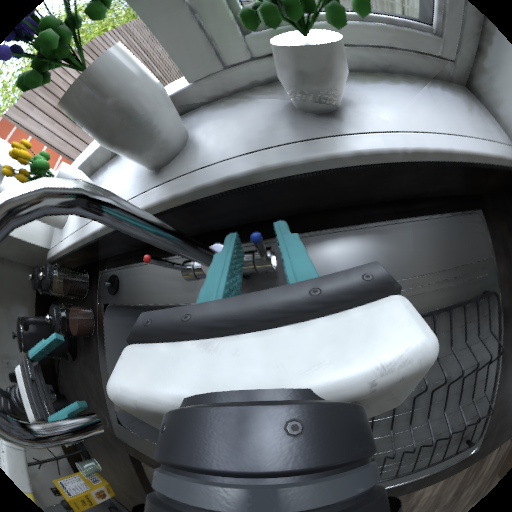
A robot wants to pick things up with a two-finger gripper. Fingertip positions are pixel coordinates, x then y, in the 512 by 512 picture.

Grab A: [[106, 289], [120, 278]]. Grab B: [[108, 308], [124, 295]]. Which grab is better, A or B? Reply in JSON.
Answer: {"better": "A", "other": "misses"}

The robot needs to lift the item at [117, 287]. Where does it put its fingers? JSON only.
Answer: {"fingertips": [[111, 299], [115, 270]]}

